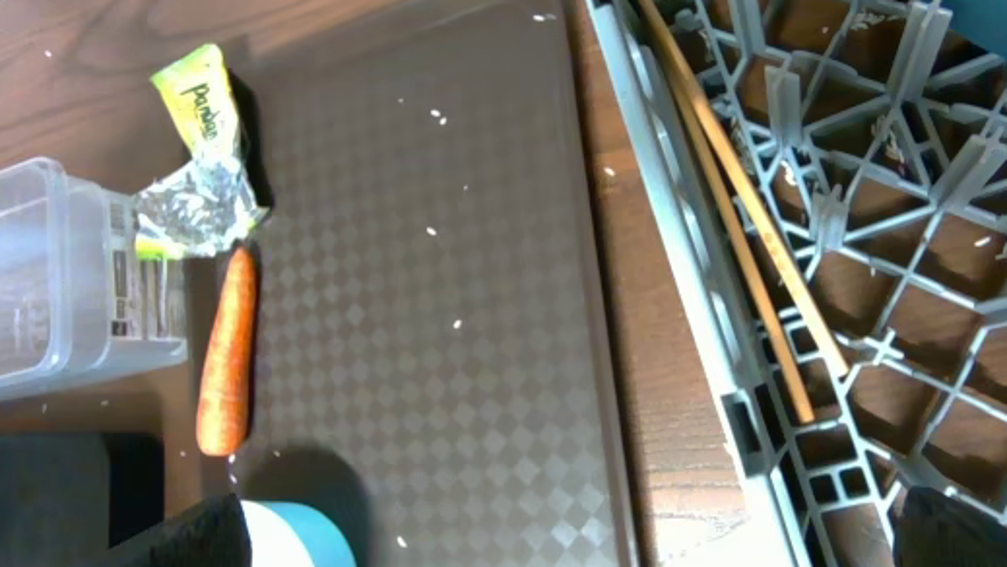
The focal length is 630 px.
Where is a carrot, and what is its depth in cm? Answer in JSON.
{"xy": [226, 367], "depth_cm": 40.8}
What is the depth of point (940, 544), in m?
0.078
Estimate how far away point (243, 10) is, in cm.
45.9
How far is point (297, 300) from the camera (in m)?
0.417
